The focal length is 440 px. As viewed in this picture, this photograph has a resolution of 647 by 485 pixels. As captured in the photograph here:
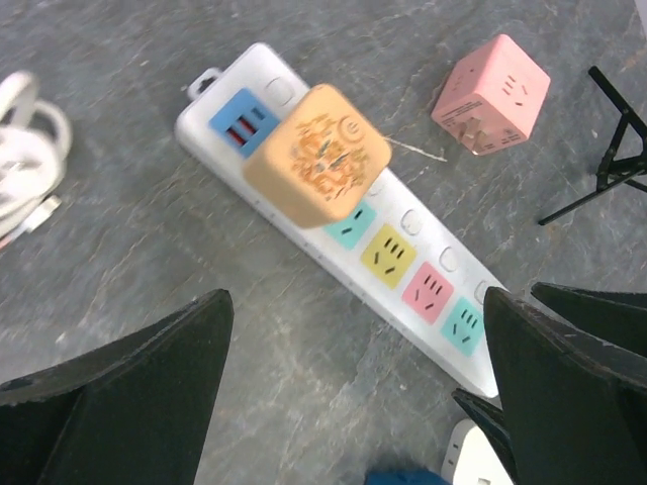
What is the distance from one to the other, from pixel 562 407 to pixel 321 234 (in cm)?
20.6

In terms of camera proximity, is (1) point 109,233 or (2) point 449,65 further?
(2) point 449,65

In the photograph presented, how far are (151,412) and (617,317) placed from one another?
25.0 cm

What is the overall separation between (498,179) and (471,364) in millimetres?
167

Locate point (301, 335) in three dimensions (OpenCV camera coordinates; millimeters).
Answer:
(-14, 65, 306)

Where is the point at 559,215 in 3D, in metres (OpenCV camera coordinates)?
(0.219, -0.025, 0.387)

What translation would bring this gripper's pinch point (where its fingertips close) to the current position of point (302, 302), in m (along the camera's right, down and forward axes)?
(-0.025, 0.023, 0.159)

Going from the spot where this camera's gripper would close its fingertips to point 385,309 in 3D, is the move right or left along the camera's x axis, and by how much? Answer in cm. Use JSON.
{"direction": "right", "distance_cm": 3.2}

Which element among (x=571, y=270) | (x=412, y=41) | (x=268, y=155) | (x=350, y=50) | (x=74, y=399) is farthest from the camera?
(x=571, y=270)

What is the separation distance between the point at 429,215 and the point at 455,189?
0.211 ft

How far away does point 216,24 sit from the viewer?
0.30 metres

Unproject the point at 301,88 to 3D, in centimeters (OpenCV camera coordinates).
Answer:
(-1.3, -9.9, 28.3)

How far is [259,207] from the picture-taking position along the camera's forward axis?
0.942 feet

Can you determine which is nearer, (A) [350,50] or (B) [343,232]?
(B) [343,232]

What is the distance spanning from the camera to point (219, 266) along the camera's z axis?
0.29 metres

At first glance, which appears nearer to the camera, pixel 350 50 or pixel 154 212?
pixel 154 212

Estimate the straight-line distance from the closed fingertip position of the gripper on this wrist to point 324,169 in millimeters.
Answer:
92

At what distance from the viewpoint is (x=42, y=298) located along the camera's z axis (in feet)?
0.83

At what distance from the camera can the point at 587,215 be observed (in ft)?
1.38

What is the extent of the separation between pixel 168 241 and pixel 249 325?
74 mm

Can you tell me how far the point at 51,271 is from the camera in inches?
10.06

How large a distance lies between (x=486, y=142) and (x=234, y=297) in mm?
232

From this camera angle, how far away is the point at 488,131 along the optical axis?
33.4 cm

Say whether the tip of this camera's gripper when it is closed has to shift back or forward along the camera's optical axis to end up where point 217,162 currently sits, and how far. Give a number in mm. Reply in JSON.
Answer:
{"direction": "forward", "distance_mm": 116}

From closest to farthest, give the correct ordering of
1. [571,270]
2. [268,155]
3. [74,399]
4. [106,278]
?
1. [74,399]
2. [268,155]
3. [106,278]
4. [571,270]

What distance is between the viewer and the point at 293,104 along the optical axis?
0.28 m

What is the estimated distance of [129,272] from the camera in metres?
0.27
